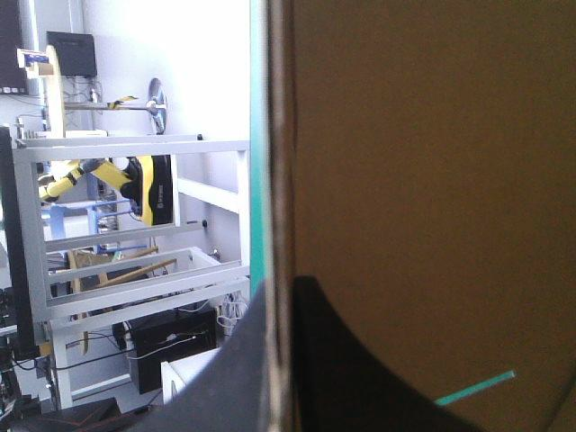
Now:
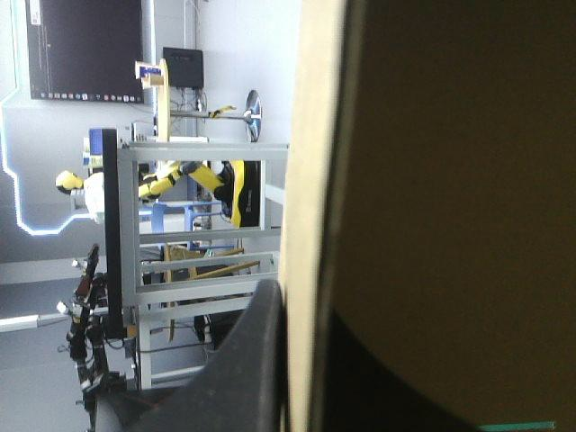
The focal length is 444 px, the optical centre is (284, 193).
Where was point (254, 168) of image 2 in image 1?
[163, 162]
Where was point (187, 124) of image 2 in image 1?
[82, 117]
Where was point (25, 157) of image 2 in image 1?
out of view
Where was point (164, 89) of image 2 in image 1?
[55, 79]
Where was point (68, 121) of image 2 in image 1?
out of view
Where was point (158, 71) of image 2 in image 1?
[46, 59]
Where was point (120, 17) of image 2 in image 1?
out of view
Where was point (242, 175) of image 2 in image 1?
[151, 169]
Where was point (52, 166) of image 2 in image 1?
out of view
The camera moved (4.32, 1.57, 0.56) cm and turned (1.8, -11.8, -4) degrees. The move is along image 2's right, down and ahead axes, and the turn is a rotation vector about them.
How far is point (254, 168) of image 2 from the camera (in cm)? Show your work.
Same point in image 1: (163, 162)
Lens distortion: small
Corrected for the turn = (163, 162) rotated by (-1.8, 11.8, 4) degrees = (259, 172)
Disparity in x = 259 - 254 = 5 px, too small to triangulate
Depth ≈ 345.6 cm
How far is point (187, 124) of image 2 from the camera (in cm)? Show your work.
Same point in image 1: (82, 117)
Lens distortion: small
Corrected for the turn = (82, 117) rotated by (-1.8, 11.8, 4) degrees = (190, 126)
Disparity in x = 190 - 187 = 3 px, too small to triangulate
Depth ≈ 512.4 cm
